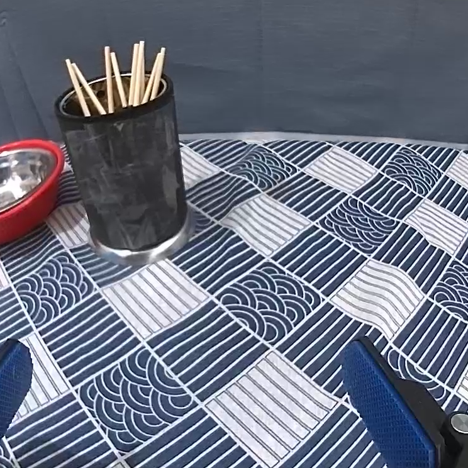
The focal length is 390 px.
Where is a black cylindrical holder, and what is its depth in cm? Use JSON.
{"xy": [125, 154], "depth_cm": 31.1}
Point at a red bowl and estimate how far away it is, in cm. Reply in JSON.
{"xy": [13, 222], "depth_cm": 39.5}
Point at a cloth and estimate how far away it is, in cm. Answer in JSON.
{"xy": [184, 460], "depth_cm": 24.2}
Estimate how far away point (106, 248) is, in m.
0.399
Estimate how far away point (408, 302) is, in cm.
31.1
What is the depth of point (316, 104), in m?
0.493
